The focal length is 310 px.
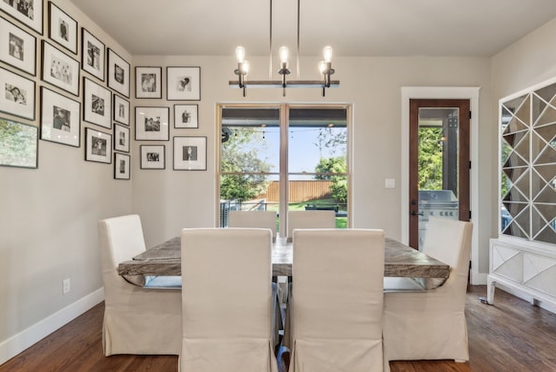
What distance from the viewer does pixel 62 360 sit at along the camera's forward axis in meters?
2.04

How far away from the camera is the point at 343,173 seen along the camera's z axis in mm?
3784

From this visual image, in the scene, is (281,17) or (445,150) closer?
(281,17)

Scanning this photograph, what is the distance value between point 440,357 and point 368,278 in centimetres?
95

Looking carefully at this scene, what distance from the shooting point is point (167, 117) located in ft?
12.0

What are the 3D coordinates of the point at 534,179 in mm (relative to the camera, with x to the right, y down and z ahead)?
(2129, -52, 2580)

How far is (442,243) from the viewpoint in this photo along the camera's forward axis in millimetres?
2156

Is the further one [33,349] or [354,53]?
[354,53]

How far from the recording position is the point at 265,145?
3.81 meters

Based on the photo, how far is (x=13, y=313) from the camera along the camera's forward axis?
2.10 meters

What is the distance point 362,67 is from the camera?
12.0 ft

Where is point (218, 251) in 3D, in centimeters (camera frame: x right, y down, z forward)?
(-29, 32, 152)

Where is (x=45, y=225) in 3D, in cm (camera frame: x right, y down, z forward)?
(-174, 30, 237)

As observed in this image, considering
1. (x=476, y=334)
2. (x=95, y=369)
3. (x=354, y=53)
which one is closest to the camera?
(x=95, y=369)

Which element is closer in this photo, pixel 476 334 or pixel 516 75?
pixel 476 334

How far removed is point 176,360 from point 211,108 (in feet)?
8.58

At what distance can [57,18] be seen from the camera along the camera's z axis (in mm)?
2460

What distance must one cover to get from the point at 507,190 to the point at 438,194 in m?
0.82

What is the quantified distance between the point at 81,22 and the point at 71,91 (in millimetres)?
671

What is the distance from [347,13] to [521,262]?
2.56 m

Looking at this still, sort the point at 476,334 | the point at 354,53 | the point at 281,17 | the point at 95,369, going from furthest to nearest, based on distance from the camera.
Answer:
the point at 354,53, the point at 281,17, the point at 476,334, the point at 95,369

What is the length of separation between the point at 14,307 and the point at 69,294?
54 centimetres

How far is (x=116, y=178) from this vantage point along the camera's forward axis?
3.34 meters
